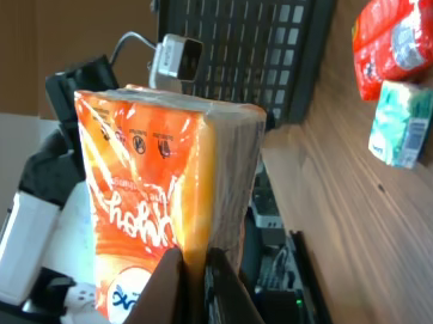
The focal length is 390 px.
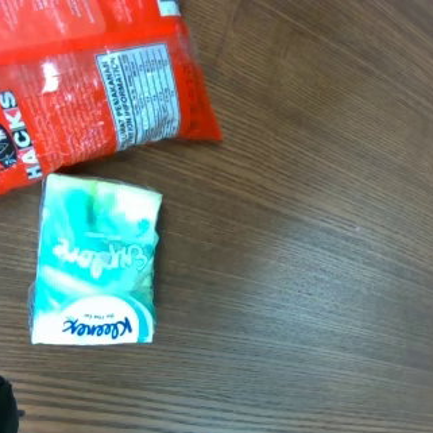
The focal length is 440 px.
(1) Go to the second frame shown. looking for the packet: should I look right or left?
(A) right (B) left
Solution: (B)
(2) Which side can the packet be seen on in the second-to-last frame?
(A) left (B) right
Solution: (B)
